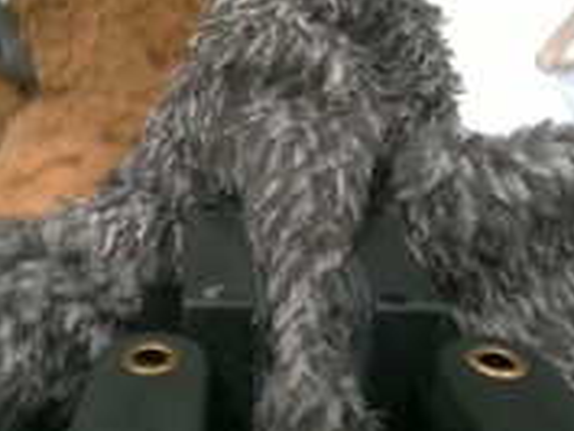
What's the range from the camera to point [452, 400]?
2.7 inches
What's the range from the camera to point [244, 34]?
3.9 inches
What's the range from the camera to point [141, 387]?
2.6 inches
